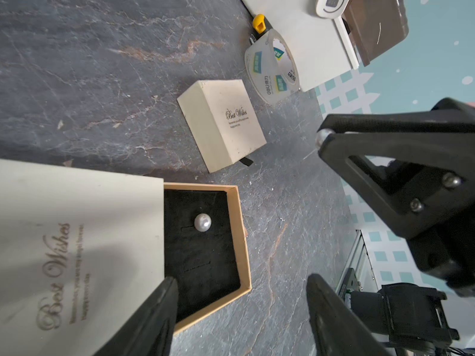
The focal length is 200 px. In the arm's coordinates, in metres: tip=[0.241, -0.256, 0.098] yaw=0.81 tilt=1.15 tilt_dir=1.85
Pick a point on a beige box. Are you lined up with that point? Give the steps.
Beige box: pixel (215, 104)
Spot straight below the gripper: (152, 283)
Offset right in the picture ≈ 0.016 m
Offset up in the picture ≈ 0.145 m
Picture right, in the arm's axes = (cos(yaw), sin(yaw)) = (cos(0.81), sin(0.81)) = (0.689, 0.724)
Picture up, in the arm's axes = (-sin(yaw), cos(yaw)) = (-0.724, 0.689)
Move = offset right · picture right + offset up · picture up = 0.016 · (0.689, 0.724) + 0.145 · (-0.724, 0.689) = (-0.094, 0.111) m
Target = tip + move = (0.241, -0.256) + (-0.094, 0.111) = (0.147, -0.145) m
Length of the move = √((-0.094)² + 0.111²) = 0.145 m
Lined up (within 0.02 m)? 0.145 ≥ 0.02, so no
